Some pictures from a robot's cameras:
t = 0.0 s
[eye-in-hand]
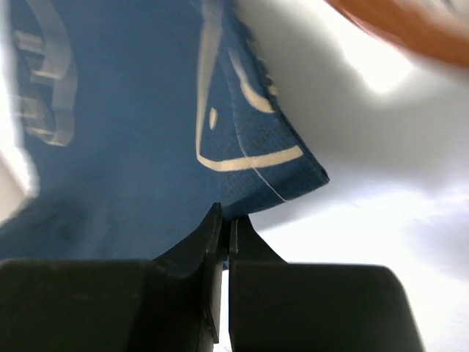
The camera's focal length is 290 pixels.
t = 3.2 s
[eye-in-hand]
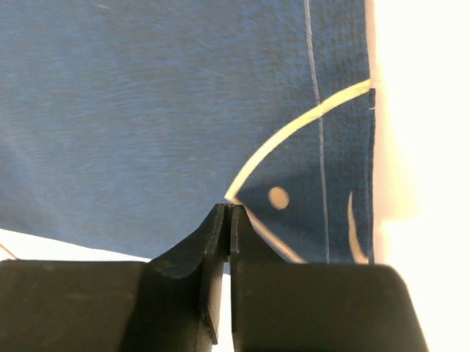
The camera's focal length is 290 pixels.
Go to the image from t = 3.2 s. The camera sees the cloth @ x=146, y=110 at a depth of 14.8 centimeters.
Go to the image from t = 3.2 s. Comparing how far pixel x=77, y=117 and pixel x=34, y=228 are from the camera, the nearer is pixel x=77, y=117.
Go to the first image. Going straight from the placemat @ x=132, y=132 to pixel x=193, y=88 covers 9.0 centimeters.
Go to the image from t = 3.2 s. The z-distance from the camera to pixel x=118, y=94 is 15.0 centimeters.
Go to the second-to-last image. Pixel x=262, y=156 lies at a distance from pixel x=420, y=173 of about 6.9 centimeters.
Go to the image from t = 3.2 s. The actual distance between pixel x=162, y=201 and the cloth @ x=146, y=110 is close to 6.0 centimeters.
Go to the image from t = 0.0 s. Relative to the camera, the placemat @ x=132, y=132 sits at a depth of 23.9 centimeters.
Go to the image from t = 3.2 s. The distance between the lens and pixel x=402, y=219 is 12.1 centimeters.
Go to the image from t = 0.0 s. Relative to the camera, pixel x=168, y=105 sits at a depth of 19.9 centimeters.
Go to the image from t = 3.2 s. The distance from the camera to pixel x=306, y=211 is 13.6 centimeters.
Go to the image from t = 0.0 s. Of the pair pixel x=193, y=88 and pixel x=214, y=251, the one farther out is pixel x=193, y=88.
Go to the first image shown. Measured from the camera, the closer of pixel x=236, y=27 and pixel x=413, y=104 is pixel x=413, y=104.
